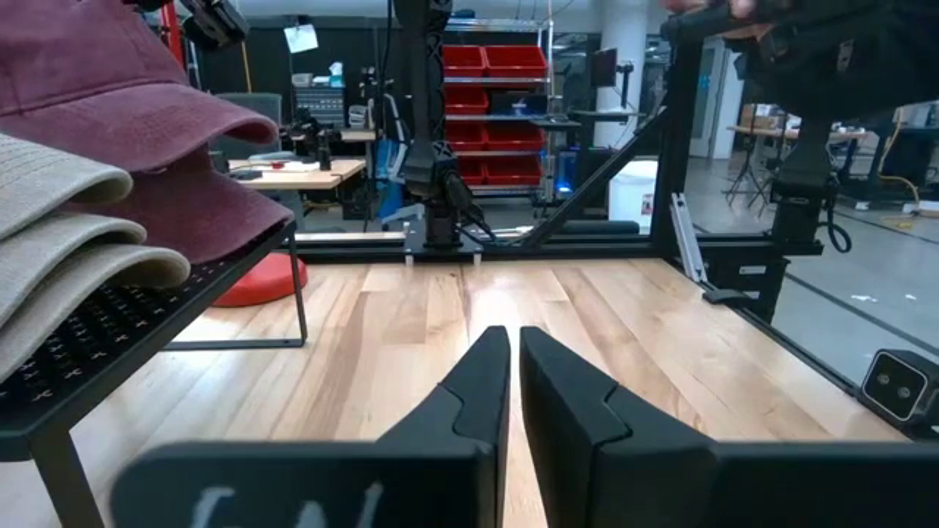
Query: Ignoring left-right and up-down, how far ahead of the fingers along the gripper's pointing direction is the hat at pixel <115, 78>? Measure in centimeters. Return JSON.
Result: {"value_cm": 25.0}
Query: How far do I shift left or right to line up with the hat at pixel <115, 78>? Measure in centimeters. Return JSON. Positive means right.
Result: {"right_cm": -25.7}
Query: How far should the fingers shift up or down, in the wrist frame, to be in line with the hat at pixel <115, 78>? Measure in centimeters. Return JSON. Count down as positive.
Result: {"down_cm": -6.8}
